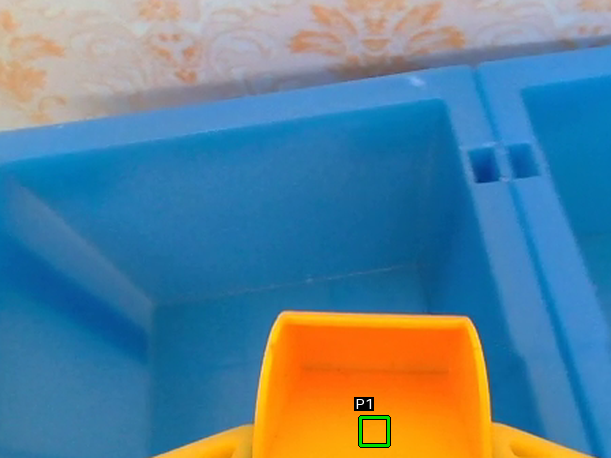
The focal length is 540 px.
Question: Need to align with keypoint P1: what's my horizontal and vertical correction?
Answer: 0.1 cm right, 1.5 cm up

